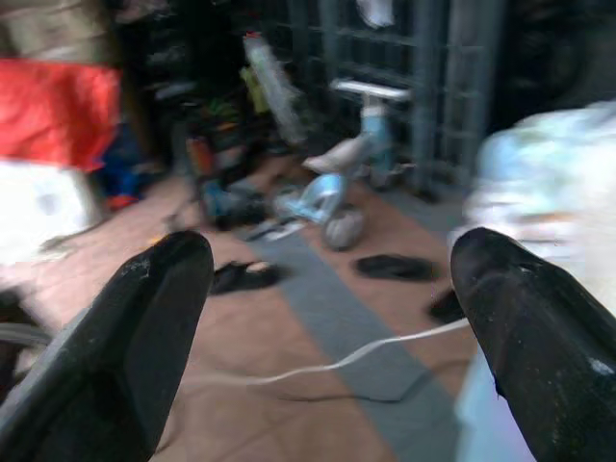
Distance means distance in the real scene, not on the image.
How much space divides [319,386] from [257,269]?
1.339 ft

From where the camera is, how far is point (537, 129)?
0.448m

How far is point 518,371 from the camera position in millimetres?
74

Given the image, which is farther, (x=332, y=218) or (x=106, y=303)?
(x=332, y=218)

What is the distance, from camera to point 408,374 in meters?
0.927

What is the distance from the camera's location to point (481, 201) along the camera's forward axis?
0.403m

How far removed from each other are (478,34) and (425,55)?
0.179 m

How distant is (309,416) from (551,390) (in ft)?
3.042

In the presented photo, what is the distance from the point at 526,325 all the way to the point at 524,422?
0.019 meters

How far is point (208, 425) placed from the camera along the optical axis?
2.994 feet

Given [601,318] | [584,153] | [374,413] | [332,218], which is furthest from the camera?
[332,218]

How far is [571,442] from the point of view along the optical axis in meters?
0.061

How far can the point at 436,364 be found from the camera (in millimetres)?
933

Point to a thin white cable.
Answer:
(356, 354)

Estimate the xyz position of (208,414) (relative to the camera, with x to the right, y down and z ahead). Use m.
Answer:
(-0.242, 0.440, 0.930)

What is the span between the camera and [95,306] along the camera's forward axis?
0.219 ft

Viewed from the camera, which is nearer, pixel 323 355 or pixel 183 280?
pixel 183 280

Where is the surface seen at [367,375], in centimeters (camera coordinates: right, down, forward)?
(14.1, 35.1, 94.0)
